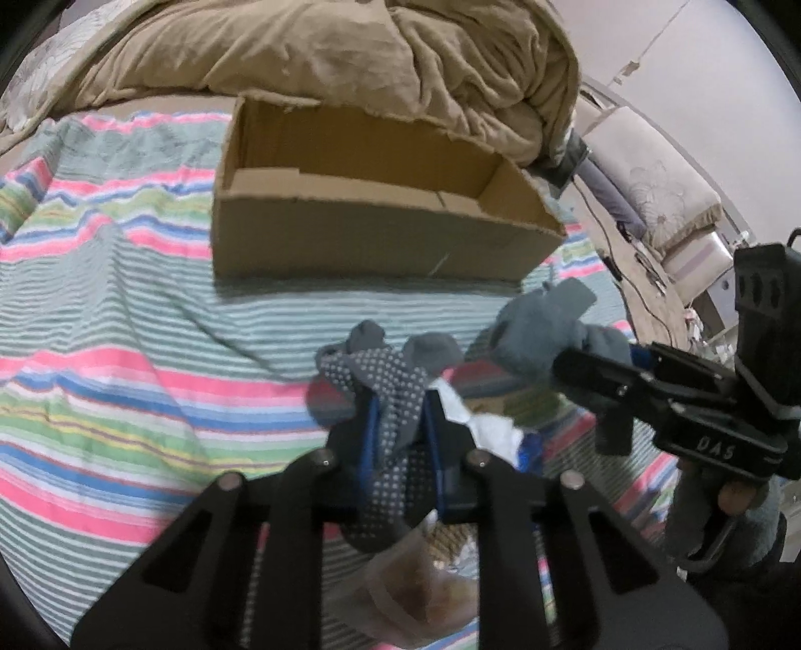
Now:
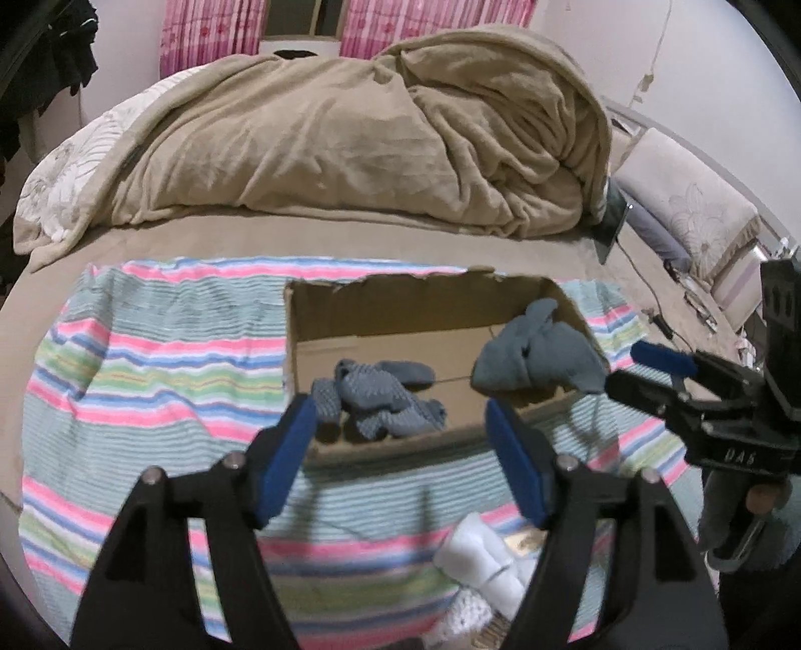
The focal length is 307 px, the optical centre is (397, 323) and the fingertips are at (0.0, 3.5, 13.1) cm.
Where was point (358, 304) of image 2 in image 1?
[307, 132]
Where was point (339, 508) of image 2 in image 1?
[248, 325]
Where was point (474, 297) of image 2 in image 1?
[423, 152]
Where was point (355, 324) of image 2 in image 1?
[301, 155]
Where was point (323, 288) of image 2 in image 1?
[275, 107]
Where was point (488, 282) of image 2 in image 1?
[439, 138]
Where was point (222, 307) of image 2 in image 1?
[167, 146]
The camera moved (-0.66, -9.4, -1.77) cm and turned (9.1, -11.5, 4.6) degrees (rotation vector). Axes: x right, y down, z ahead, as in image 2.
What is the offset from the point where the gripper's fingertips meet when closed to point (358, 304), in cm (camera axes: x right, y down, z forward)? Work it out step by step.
Match in image 1: (307, 132)
Lens distortion: too large to triangulate
Depth ≈ 24.2 cm
Right of the camera = (x - centre x) × depth / focal length = (358 - 397) × 24.2 / 307 = -3.1 cm
Down from the camera = (y - centre y) × depth / focal length = (304 - 323) × 24.2 / 307 = -1.5 cm
Offset = (right, down, depth) - fingertips = (-3.1, -1.5, 24.2) - (0.0, 3.5, 13.1) = (-3.1, -5.0, 11.1) cm
If I closed now, would that point be between the fingertips? no
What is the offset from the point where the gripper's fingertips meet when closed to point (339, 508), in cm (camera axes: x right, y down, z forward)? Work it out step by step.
Match in image 1: (248, 325)
Lens distortion: too large to triangulate
Depth ≈ 17.9 cm
Right of the camera ≈ -4.0 cm
Down from the camera ≈ 12.6 cm
Offset = (right, down, depth) - fingertips = (-4.0, 12.6, 17.9) - (0.0, 3.5, 13.1) = (-4.0, 9.1, 4.8) cm
If I closed now, would that point be between the fingertips? no
